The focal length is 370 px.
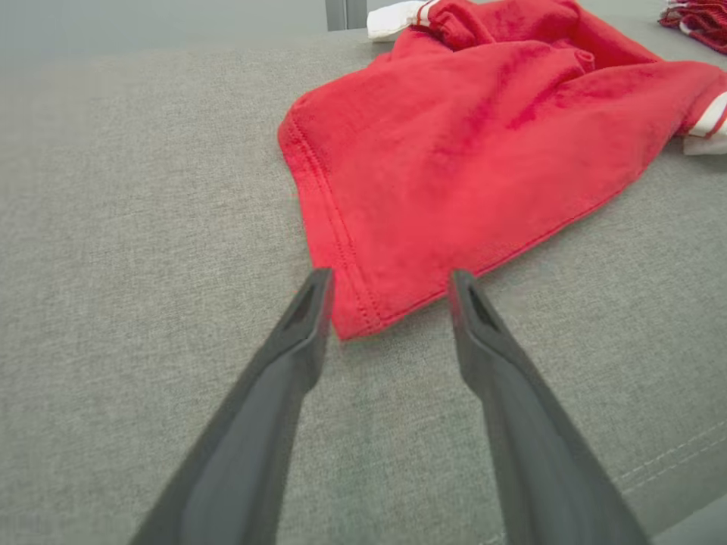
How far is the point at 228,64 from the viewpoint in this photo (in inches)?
12.53

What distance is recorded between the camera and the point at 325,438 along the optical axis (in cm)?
14.4

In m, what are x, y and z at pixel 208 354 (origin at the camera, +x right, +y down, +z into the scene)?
(-0.065, 0.034, 0.158)

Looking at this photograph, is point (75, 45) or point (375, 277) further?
point (75, 45)

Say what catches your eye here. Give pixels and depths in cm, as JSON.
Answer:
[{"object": "garment", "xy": [470, 136], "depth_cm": 20.3}]

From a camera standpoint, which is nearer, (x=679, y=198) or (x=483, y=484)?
(x=483, y=484)

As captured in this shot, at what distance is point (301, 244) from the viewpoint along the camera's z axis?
0.19m

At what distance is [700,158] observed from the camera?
9.31 inches

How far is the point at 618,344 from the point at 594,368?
0.062ft

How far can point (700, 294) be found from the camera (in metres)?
0.18

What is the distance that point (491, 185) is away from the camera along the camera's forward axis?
0.18 m

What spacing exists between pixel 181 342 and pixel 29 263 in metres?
0.10

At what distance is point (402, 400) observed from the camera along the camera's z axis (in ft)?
0.50

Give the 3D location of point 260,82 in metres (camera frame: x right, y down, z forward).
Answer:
(-0.082, -0.153, 0.291)

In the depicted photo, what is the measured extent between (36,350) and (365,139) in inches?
7.15

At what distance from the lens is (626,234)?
0.20 m

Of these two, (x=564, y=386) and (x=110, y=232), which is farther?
(x=110, y=232)

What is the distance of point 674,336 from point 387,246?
14.7cm
